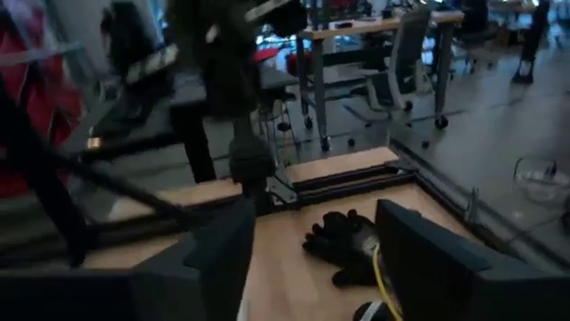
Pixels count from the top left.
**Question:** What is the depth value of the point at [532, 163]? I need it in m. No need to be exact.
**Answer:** Its depth is about 2.03 meters.

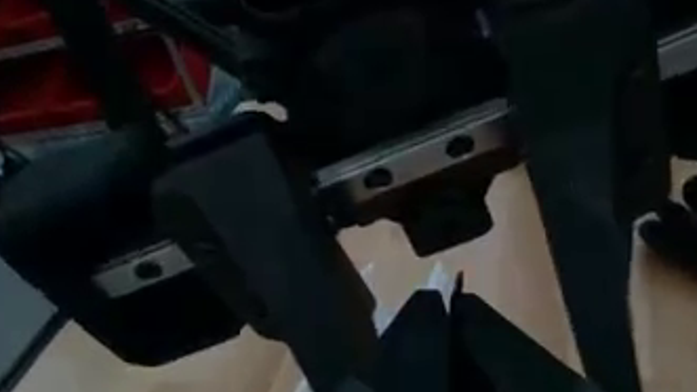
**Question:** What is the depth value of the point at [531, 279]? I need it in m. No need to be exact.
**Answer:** Its depth is about 0.42 meters.

